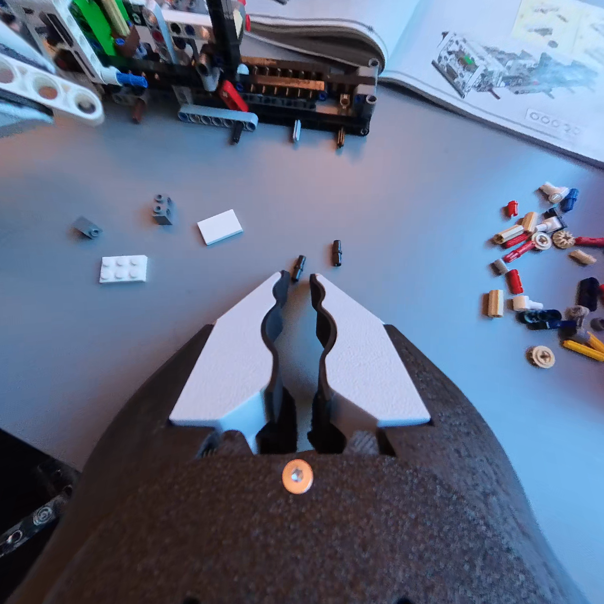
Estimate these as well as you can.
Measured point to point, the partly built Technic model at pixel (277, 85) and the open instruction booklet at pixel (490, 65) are 0.180 metres apart.
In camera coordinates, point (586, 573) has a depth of 0.124 metres.
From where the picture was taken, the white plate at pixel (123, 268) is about 0.150 metres away.
